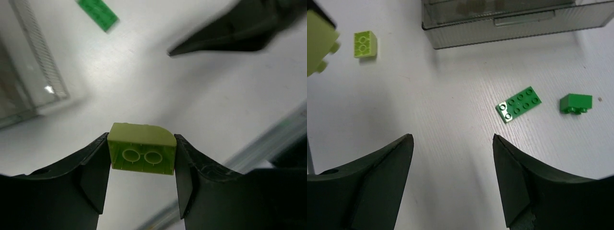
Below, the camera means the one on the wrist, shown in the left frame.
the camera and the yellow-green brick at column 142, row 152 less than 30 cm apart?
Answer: Yes.
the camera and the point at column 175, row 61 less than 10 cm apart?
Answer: No.
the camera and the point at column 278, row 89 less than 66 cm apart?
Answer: Yes.
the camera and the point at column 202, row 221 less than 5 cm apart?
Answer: No.
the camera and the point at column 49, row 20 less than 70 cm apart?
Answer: Yes.
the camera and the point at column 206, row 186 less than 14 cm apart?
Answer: Yes.
